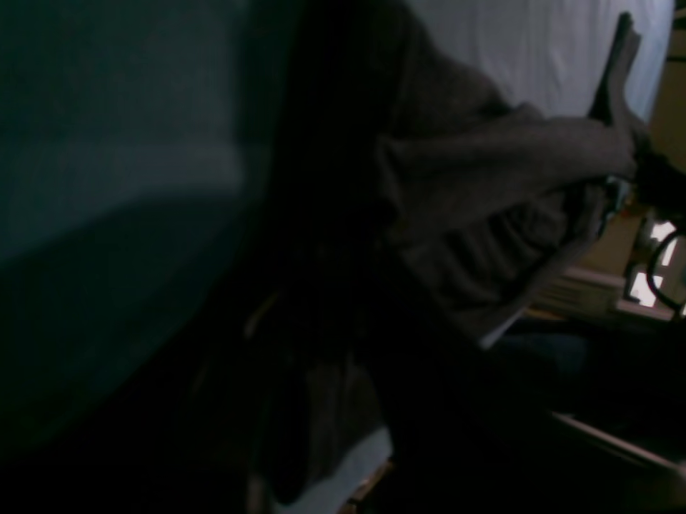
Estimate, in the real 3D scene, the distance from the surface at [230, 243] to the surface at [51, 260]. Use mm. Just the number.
42
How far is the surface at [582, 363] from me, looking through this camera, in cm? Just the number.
98.8
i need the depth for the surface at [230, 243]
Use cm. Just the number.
10.6
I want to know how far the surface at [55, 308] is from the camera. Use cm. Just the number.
7.6
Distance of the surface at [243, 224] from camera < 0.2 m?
yep
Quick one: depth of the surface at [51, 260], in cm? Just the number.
7.4
